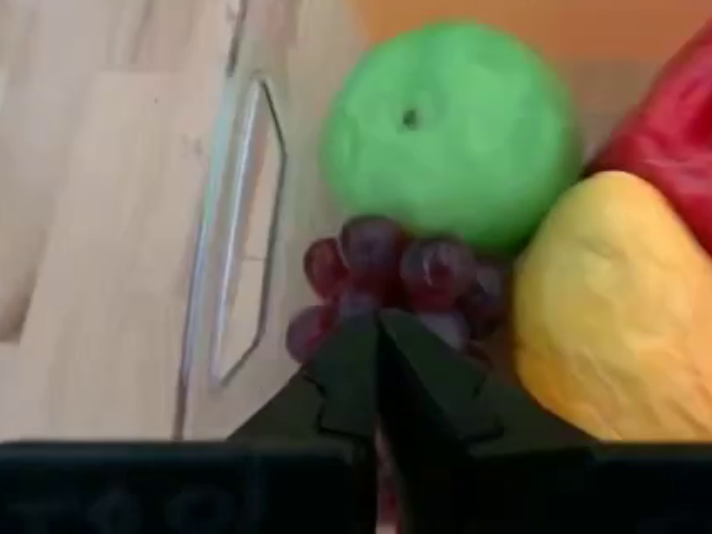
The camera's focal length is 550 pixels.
The green apple width? ~69 mm.
please estimate depth for the green apple ~142 mm.
What's the camera's distance to the yellow fruit at (x=649, y=360)? ~126 mm.
